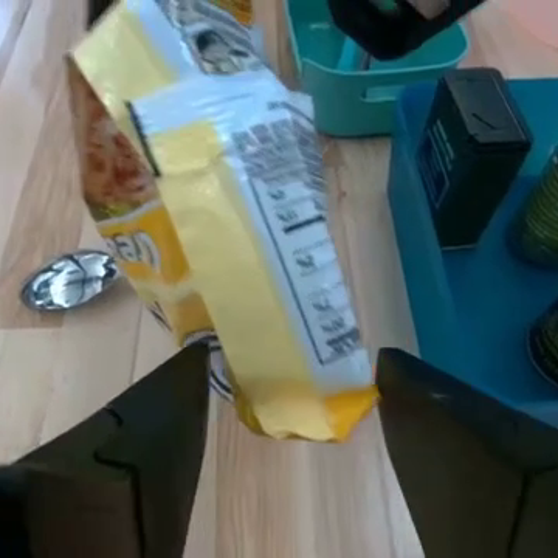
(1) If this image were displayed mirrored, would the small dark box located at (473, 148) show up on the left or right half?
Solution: left
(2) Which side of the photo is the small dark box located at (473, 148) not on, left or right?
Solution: left
